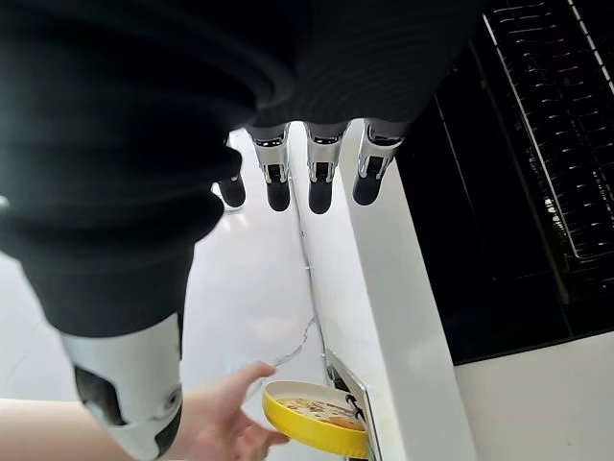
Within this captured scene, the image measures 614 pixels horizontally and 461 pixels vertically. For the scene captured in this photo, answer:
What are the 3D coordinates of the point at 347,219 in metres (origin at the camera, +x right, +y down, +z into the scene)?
(0.043, -0.021, 0.235)

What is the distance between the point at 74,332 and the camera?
2.77 inches

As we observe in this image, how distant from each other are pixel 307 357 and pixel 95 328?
0.719 metres

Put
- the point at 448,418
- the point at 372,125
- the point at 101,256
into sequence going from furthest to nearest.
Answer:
the point at 448,418 > the point at 372,125 > the point at 101,256

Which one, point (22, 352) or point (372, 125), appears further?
point (22, 352)

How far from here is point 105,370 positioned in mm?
73

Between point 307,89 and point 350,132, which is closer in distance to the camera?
point 307,89

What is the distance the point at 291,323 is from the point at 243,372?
0.352 metres

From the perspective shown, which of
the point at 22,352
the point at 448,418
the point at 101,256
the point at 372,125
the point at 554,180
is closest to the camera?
the point at 101,256

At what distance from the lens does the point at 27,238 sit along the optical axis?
0.057 meters

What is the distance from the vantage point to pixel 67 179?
0.170ft

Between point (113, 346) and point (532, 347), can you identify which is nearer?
point (113, 346)

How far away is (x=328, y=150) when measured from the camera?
147 mm

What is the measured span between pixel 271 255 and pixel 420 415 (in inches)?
23.54

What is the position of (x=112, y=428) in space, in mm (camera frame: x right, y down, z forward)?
(-48, 49, 82)

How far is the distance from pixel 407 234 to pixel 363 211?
0.036 meters

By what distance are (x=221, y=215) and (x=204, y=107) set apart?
0.028m

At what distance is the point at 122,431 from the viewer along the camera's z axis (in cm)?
8.3

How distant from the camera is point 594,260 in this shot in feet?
0.900

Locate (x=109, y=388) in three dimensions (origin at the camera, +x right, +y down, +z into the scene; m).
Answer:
(-0.045, 0.035, 0.076)

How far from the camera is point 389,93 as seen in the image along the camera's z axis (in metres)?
0.078

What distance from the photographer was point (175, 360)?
0.084m
